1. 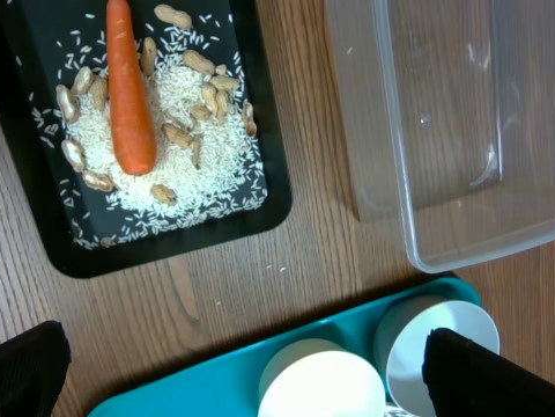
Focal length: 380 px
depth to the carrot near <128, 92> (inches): 10.2
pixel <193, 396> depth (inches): 13.6
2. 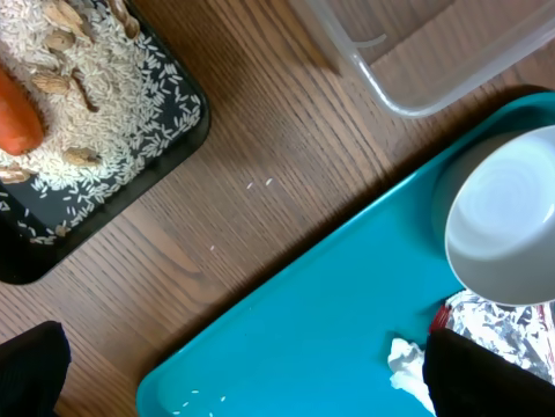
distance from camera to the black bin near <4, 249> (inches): 9.7
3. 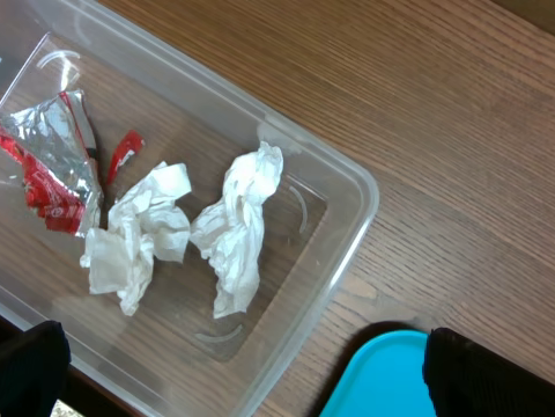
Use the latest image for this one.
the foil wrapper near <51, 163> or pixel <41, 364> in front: pixel <41, 364>
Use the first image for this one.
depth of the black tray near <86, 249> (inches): 11.6
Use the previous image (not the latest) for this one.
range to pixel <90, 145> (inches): 9.4
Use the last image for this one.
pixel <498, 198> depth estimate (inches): 12.5
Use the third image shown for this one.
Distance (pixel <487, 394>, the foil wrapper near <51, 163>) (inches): 12.3
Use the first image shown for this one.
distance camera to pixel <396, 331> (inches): 13.6
